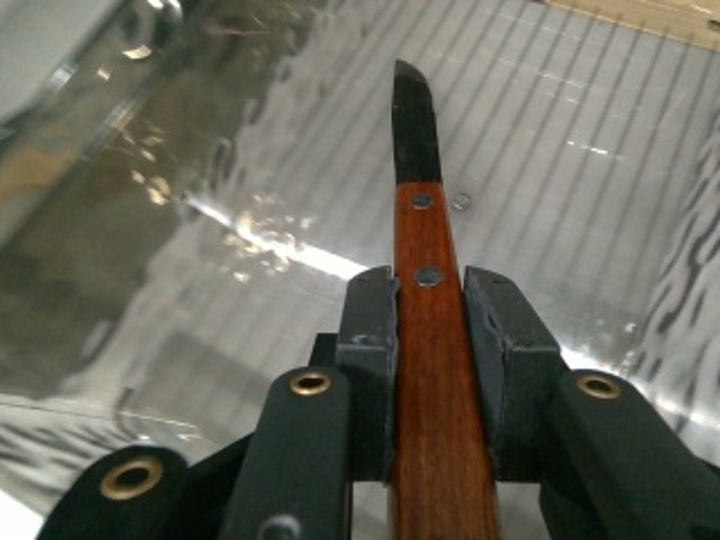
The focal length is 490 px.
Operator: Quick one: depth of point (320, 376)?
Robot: About 0.071 meters.
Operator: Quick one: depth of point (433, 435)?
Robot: About 0.075 meters.
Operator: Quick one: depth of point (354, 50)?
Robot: About 0.215 meters.
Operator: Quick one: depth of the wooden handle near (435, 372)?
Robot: About 0.084 meters.
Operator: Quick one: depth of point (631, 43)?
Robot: About 0.203 meters.
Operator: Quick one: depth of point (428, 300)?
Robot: About 0.099 meters.
